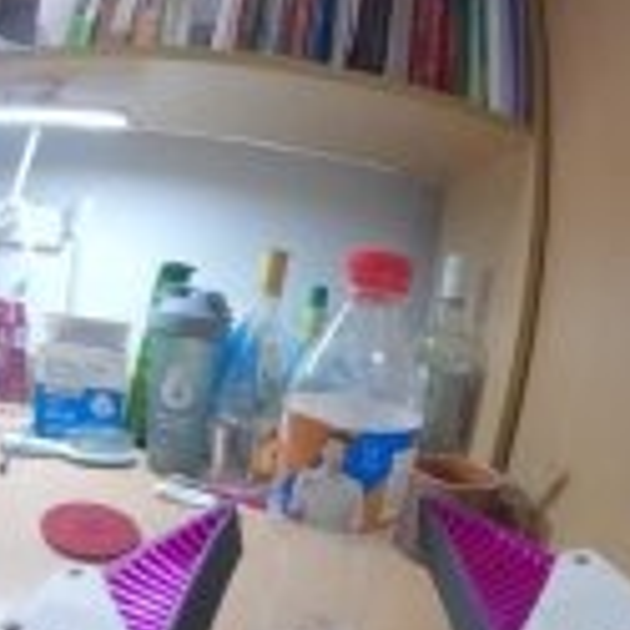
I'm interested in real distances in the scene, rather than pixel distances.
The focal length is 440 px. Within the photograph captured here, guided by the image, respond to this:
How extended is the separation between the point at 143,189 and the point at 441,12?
0.587 metres

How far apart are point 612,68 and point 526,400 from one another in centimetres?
38.8

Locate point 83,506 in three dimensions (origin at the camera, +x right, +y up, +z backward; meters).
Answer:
(-0.224, -0.179, -0.349)

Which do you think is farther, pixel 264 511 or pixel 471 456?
pixel 471 456

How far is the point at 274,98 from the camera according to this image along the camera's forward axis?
1.569 feet

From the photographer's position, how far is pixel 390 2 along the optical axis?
43.9 centimetres

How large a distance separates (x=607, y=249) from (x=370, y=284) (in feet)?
0.964

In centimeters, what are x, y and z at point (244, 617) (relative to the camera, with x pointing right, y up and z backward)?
(-5.3, -21.7, -26.0)

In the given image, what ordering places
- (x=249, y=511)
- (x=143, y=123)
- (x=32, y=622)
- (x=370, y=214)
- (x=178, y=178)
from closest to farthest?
(x=32, y=622)
(x=249, y=511)
(x=143, y=123)
(x=178, y=178)
(x=370, y=214)

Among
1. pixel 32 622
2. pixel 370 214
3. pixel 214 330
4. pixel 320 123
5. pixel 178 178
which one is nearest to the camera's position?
pixel 32 622

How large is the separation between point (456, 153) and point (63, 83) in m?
0.534

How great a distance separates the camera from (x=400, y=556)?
0.385m

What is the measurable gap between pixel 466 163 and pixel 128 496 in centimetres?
61.3

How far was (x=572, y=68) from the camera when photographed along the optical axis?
39.8 cm

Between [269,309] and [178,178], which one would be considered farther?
[178,178]

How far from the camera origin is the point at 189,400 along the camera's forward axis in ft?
1.577

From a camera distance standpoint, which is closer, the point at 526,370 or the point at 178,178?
the point at 526,370

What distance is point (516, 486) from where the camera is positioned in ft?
1.377

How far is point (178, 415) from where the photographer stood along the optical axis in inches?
18.84

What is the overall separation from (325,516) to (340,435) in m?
0.038

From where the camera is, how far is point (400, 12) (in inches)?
17.05

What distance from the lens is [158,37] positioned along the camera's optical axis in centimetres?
42.3

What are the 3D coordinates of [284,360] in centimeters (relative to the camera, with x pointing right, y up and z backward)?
(-3.6, -5.2, -51.1)
